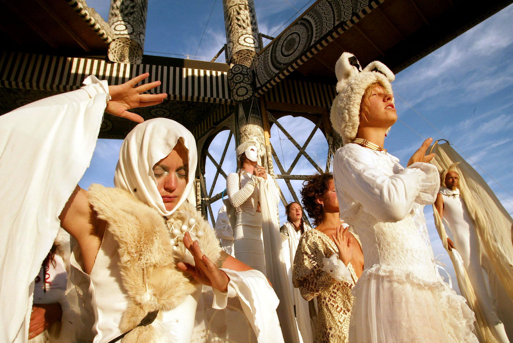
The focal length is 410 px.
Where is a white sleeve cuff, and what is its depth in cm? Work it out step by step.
Location: (427, 182)
Endpoints: (424, 163), (429, 204)
Apparent size = sqrt((429 - 424)^2 + (204 - 163)^2) = 41 px
Actual size: about 12.9 cm
Distance = focal length * actual size / apparent size = 410 * 12.9 / 41 = 129.0 cm
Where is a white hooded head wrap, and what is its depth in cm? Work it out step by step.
Location: (149, 155)
Endpoints: (138, 198), (168, 119)
Apparent size = sqrt((168 - 138)^2 + (198 - 119)^2) = 85 px
Actual size: about 26.6 cm
Distance = focal length * actual size / apparent size = 410 * 26.6 / 85 = 128.3 cm
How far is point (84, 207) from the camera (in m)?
1.105
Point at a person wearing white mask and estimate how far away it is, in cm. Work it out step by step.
Location: (247, 206)
Endpoints: (245, 141), (251, 266)
Apparent size = sqrt((251 - 245)^2 + (266 - 141)^2) = 125 px
Actual size: about 95.2 cm
Distance = focal length * actual size / apparent size = 410 * 95.2 / 125 = 312.3 cm
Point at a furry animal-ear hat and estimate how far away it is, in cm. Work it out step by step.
Location: (354, 92)
Endpoints: (342, 140), (371, 62)
Apparent size = sqrt((371 - 342)^2 + (140 - 62)^2) = 83 px
Actual size: about 32.3 cm
Distance = focal length * actual size / apparent size = 410 * 32.3 / 83 = 159.6 cm
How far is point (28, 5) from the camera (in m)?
4.030
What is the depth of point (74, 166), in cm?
96.3
